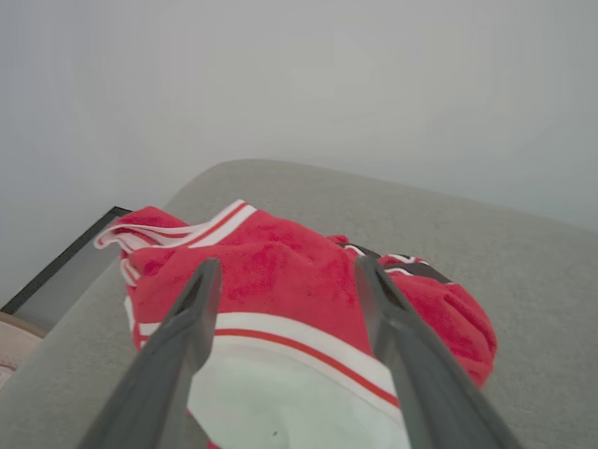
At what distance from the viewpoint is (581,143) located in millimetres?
438

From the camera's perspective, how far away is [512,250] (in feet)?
1.000

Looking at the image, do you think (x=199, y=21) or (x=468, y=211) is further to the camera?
(x=199, y=21)

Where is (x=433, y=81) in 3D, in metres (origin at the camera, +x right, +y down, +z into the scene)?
(0.175, -0.186, 0.432)

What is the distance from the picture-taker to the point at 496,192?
0.507 meters

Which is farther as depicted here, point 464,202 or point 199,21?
point 199,21

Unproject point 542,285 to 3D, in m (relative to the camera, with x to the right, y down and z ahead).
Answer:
(0.200, 0.050, 0.274)

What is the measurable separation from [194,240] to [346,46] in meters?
0.351

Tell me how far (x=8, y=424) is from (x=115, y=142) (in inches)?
23.03

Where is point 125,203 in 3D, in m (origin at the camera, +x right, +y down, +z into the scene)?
(-0.426, -0.052, 0.795)

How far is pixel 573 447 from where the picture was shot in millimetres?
185

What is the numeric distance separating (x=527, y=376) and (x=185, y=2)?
56.0 cm

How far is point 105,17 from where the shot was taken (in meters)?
0.486

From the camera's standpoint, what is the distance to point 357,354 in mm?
151

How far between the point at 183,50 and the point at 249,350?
0.490 metres

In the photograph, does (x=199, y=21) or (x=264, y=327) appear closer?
(x=264, y=327)

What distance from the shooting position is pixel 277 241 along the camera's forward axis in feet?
0.618

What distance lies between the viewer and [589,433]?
190mm

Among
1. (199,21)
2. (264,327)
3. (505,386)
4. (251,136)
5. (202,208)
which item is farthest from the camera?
(251,136)

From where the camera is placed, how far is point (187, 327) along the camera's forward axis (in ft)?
0.246

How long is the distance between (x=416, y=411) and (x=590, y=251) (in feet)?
1.155

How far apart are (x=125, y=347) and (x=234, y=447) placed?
117 mm

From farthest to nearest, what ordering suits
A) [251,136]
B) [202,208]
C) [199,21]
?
[251,136] → [199,21] → [202,208]
